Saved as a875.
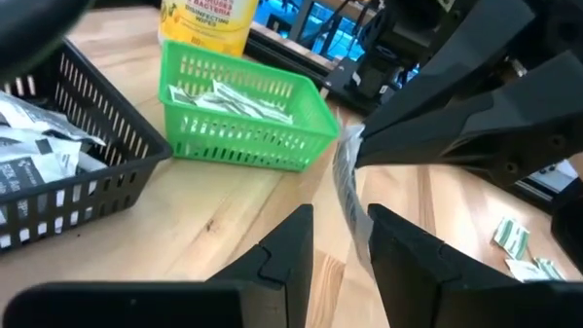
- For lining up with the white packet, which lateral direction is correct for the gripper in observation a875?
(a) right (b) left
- (b)
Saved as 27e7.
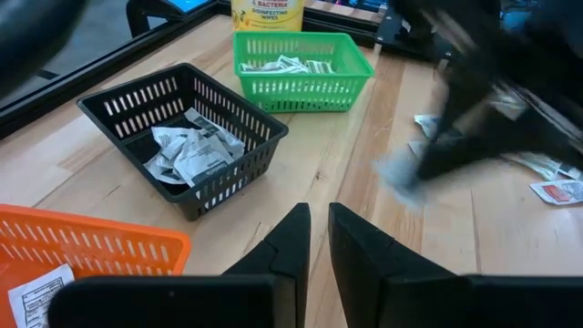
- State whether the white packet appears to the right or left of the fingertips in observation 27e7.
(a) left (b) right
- (b)
